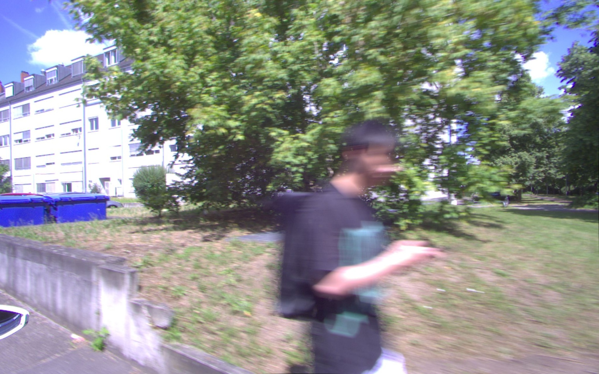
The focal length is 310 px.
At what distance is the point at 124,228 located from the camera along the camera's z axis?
555 cm

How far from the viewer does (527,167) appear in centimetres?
2909

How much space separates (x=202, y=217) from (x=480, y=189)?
5799mm

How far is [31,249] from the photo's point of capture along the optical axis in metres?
3.86

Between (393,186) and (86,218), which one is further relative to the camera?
(86,218)

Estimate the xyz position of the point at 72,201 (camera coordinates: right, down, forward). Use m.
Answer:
(-5.58, 0.21, 7.52)

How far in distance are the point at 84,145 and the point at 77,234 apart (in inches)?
1304

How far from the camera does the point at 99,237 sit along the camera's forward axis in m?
4.42

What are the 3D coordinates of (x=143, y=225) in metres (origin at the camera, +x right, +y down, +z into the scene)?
(-3.08, 0.62, 6.03)

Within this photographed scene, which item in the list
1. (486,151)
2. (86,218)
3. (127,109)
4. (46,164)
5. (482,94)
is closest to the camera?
(482,94)

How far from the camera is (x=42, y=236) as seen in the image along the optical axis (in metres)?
4.72

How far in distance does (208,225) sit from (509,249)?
5.04 metres

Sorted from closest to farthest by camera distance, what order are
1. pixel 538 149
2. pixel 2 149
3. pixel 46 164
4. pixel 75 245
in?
pixel 75 245, pixel 538 149, pixel 46 164, pixel 2 149

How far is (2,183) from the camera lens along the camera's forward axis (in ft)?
131

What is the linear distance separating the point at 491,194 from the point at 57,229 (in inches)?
294

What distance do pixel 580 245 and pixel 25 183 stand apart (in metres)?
49.8

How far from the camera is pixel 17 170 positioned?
38.4 meters

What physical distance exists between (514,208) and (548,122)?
21.6 m

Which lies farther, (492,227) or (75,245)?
(492,227)

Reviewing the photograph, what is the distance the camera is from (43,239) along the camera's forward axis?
14.4 ft

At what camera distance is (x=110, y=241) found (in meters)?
3.96

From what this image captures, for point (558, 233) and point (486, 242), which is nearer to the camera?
point (486, 242)

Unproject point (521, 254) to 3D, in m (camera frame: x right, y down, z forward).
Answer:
(3.02, 0.81, 4.17)
